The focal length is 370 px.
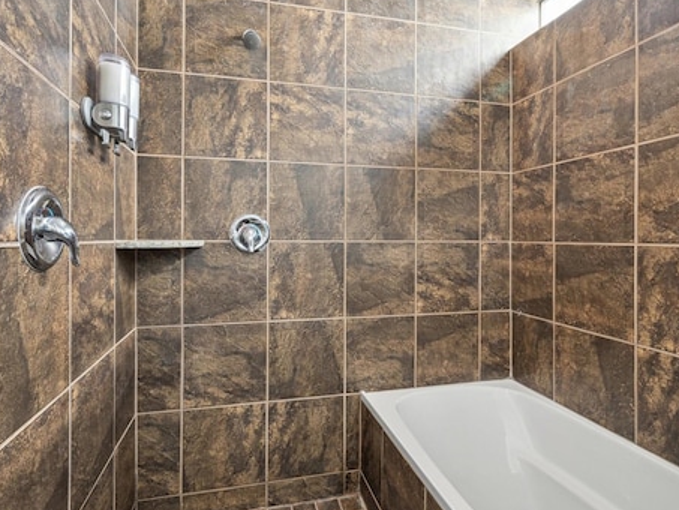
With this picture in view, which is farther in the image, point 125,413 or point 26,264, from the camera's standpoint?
point 125,413

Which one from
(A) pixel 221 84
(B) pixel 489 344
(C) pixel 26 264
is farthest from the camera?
(B) pixel 489 344

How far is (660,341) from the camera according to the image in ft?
3.71

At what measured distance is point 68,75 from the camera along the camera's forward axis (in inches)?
31.2

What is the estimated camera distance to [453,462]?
147 cm

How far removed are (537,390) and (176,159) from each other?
175cm

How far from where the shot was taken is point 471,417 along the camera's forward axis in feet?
5.16

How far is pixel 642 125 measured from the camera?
3.77 feet

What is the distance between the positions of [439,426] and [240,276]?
100 centimetres

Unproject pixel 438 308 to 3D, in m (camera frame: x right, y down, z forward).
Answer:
(0.43, 0.23, 1.64)

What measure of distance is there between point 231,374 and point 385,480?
26.6 inches

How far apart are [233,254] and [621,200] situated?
1.36m

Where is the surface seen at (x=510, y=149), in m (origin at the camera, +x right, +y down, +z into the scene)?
(0.78, -0.49, 1.69)

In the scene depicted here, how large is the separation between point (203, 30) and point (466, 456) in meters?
1.94

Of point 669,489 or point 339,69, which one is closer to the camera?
point 669,489

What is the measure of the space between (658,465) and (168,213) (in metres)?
1.75

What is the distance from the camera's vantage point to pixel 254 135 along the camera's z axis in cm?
140

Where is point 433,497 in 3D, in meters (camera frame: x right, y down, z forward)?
(0.24, 0.63, 0.99)

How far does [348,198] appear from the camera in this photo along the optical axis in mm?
1508

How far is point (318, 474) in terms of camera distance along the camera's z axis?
1.53m

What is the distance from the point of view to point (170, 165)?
1346 mm

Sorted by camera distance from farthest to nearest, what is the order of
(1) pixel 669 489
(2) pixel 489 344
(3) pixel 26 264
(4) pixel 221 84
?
(2) pixel 489 344
(4) pixel 221 84
(1) pixel 669 489
(3) pixel 26 264

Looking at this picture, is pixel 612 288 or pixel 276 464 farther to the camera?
pixel 276 464
